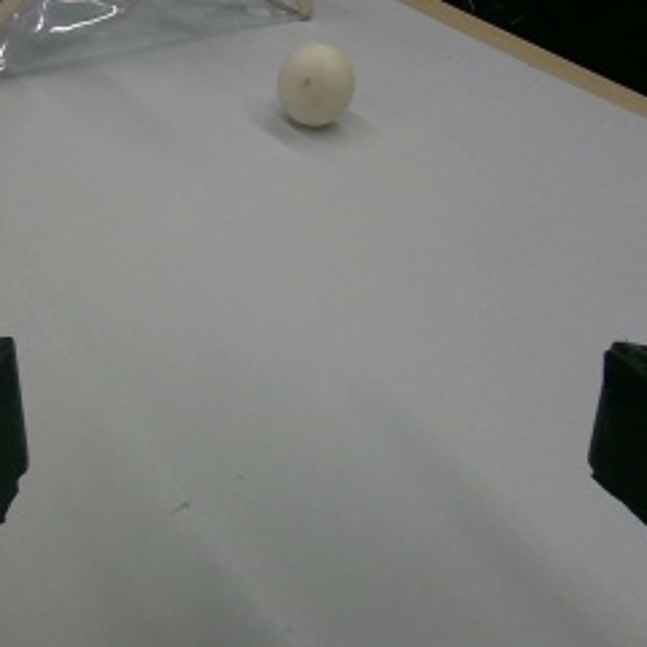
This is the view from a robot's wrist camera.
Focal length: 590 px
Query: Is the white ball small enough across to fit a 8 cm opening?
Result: yes
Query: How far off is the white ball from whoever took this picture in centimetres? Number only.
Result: 28.3
